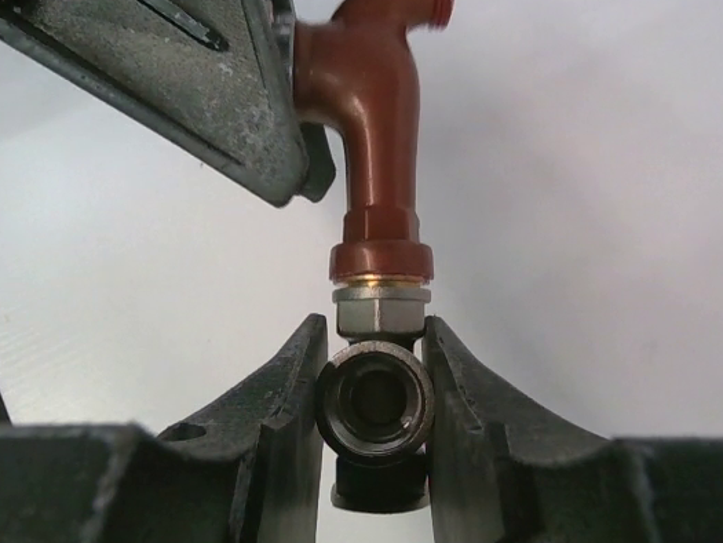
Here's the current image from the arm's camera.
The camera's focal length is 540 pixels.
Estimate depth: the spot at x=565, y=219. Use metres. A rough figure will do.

0.31 m

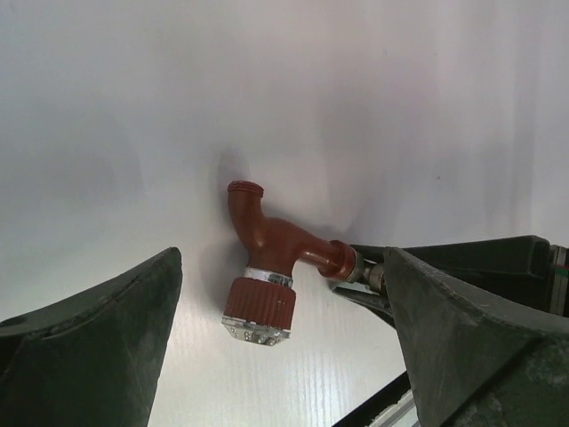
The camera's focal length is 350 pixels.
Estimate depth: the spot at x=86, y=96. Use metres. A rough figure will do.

0.16 m

